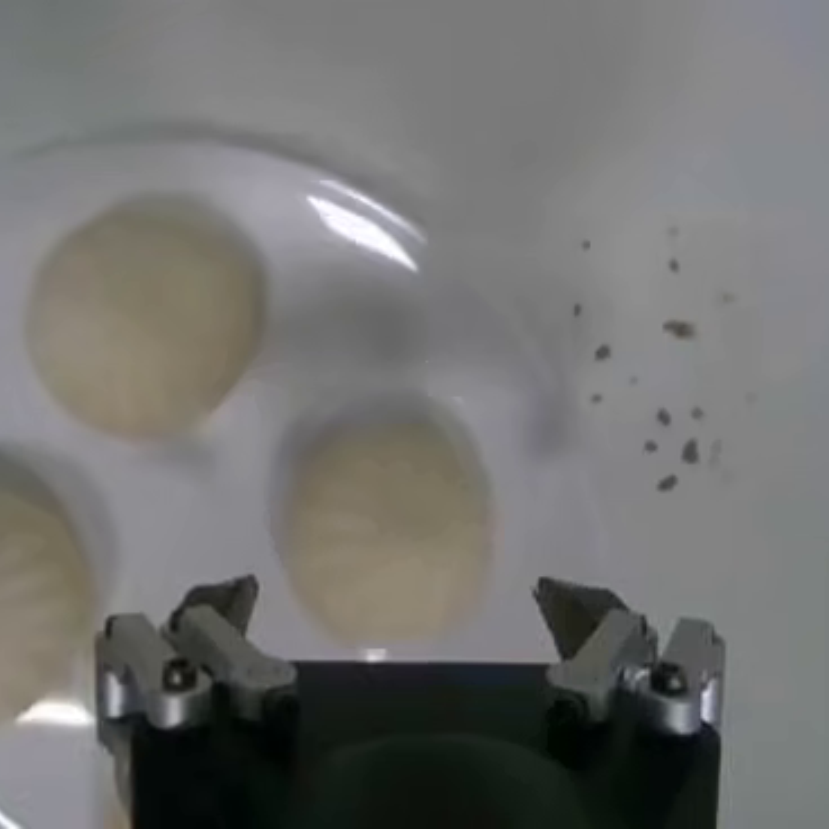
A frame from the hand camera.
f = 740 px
Query: How broad is the baozi, in cm? Digits only.
Result: 8
Query: How far is the baozi from me, looking through this camera, in cm? Digits only.
Result: 29
